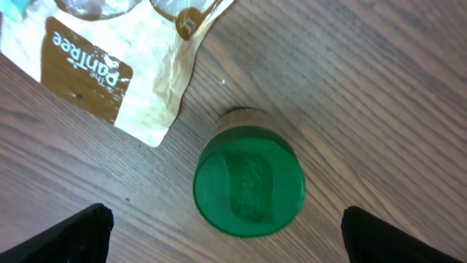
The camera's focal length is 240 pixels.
I need to line up with the packet at 106,50. How far sideways? 9.3 cm to the left
how far ahead along the gripper direction is the packet at 106,50 ~10.9 cm
